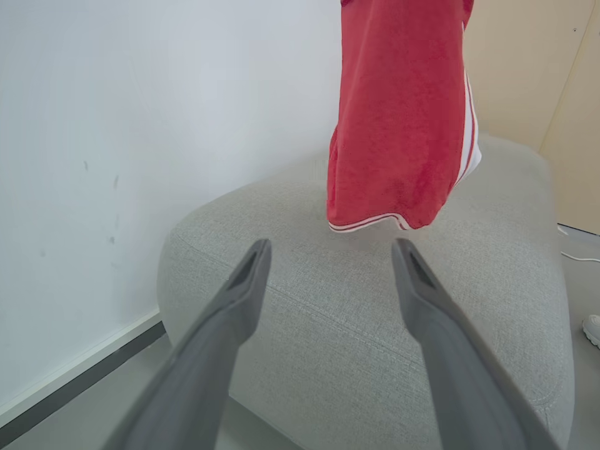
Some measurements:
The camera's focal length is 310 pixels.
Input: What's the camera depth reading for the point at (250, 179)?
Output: About 74.3 cm
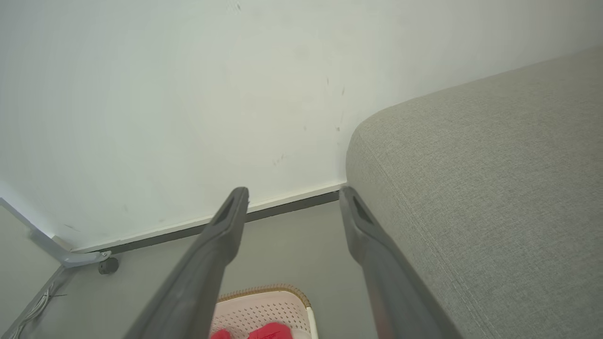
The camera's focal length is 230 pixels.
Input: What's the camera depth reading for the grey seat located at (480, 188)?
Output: About 23.5 cm
